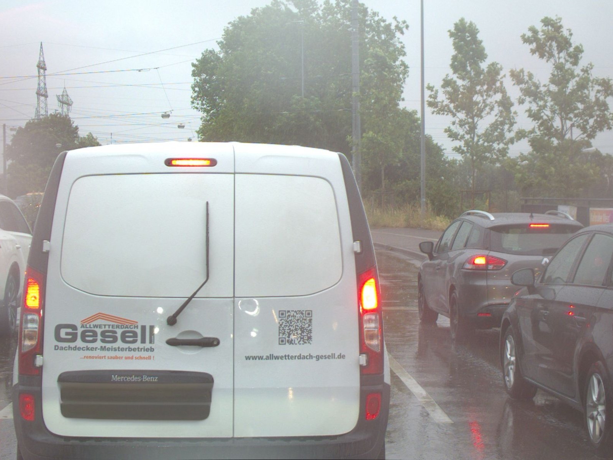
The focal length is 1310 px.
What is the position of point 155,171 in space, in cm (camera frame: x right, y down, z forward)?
(-67, -25, 580)

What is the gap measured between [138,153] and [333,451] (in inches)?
61.8

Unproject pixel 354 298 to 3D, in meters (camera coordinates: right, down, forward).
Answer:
(0.21, 0.30, 5.82)

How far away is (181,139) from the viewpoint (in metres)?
5.79

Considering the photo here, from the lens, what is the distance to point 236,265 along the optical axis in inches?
227

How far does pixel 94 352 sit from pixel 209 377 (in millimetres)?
517

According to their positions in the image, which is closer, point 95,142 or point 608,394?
point 95,142

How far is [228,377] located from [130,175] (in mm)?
993

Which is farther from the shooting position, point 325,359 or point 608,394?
point 608,394

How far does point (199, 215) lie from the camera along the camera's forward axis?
5773mm

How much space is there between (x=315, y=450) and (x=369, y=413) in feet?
1.06

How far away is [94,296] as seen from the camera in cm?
576

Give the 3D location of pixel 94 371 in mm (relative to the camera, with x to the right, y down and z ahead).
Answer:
(-930, 615, 5742)

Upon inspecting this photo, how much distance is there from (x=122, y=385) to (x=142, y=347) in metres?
0.19

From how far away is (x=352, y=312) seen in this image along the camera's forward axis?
19.2 feet

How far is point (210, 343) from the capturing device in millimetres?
5750

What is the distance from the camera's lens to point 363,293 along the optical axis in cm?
583

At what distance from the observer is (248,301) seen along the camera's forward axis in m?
5.75

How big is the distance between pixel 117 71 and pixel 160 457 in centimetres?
169

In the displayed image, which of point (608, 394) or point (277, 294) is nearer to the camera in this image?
point (277, 294)

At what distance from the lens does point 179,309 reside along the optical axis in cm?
574
